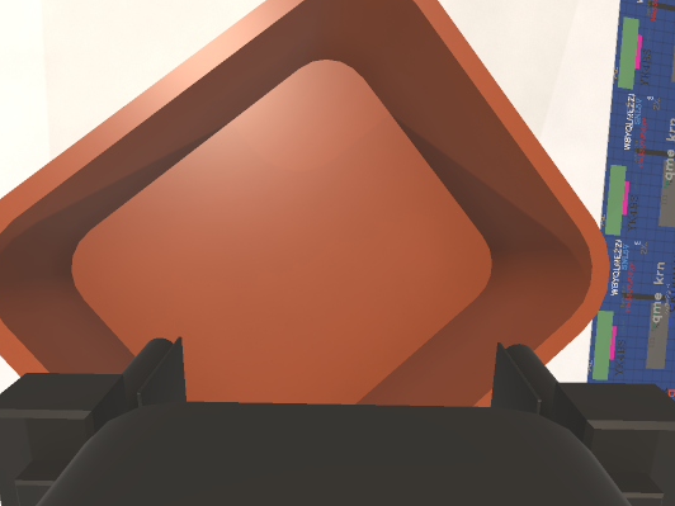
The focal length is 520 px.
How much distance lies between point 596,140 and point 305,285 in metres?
0.191

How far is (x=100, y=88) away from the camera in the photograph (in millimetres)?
259

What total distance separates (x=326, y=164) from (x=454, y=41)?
0.323ft

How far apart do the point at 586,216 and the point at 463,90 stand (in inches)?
2.74

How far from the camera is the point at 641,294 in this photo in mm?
1153

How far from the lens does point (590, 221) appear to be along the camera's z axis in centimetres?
20.7

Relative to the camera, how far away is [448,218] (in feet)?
0.943

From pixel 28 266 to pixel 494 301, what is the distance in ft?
0.705

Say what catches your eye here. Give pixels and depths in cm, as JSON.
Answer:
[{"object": "bin", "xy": [300, 216], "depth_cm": 27.3}]

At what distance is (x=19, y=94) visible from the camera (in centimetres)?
25.3

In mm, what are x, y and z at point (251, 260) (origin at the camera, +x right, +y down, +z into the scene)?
(-45, 4, 269)

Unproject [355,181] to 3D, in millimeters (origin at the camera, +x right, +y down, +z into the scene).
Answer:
(10, -38, 278)

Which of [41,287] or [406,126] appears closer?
[41,287]

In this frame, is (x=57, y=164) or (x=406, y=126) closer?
(x=57, y=164)

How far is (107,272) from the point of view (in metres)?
0.257

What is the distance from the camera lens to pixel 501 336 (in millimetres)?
231

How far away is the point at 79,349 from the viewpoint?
207mm

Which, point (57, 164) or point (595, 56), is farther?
point (595, 56)
